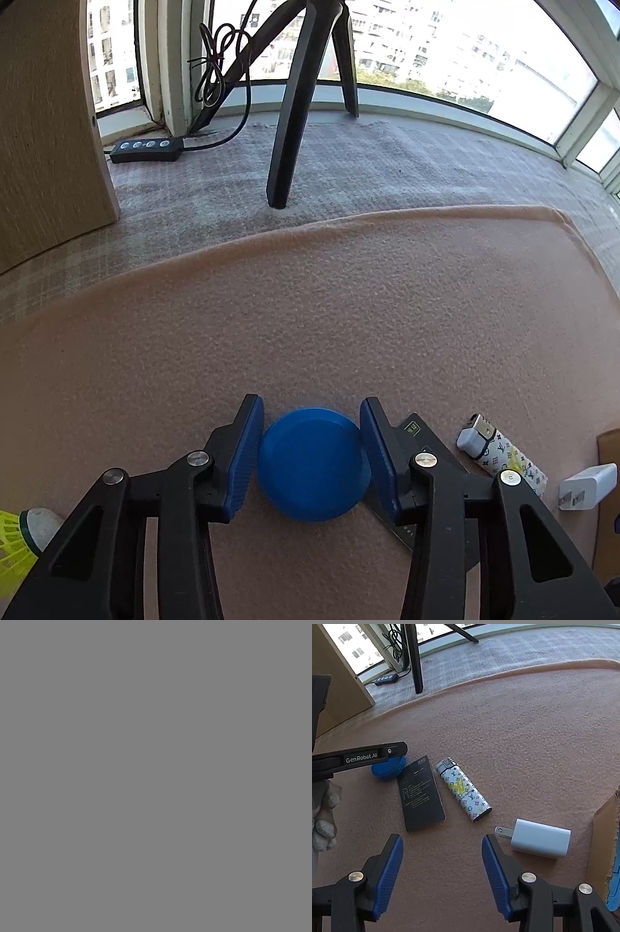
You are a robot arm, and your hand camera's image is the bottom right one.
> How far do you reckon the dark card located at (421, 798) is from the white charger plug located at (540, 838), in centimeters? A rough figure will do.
About 14 cm
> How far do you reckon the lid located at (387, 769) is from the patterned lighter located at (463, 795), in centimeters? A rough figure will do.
About 11 cm
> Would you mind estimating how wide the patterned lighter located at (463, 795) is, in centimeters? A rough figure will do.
About 2 cm
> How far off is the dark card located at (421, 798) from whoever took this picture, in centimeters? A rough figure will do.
About 23 cm
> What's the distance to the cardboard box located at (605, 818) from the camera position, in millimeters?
About 111 mm
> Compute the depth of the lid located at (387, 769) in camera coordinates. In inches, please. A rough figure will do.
About 10 in
